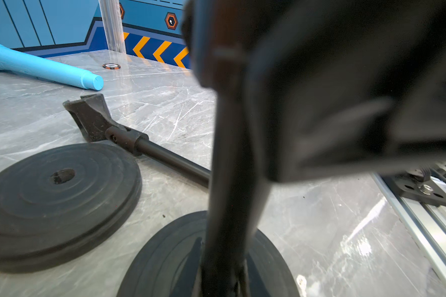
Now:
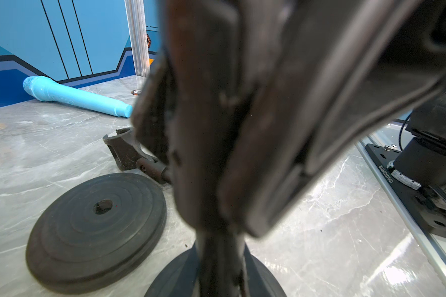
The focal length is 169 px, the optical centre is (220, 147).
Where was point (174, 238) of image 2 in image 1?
[151, 209]
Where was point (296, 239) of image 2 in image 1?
[280, 205]
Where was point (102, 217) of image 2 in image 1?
[61, 187]
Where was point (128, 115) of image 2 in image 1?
[98, 87]
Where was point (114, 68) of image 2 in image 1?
[82, 40]
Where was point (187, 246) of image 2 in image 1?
[164, 216]
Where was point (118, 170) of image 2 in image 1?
[84, 142]
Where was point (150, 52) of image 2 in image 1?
[125, 25]
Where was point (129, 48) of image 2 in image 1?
[99, 18]
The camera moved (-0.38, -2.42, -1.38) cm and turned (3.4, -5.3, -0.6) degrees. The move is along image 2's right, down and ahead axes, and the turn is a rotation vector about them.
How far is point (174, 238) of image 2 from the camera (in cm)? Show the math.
Match in image 1: (151, 209)
Lens distortion: small, but non-square pixels can throw off triangulation
Depth ~ 16.8 cm
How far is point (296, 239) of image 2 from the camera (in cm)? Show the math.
Match in image 1: (280, 205)
Lens distortion: small, but non-square pixels can throw off triangulation
Depth ~ 18.3 cm
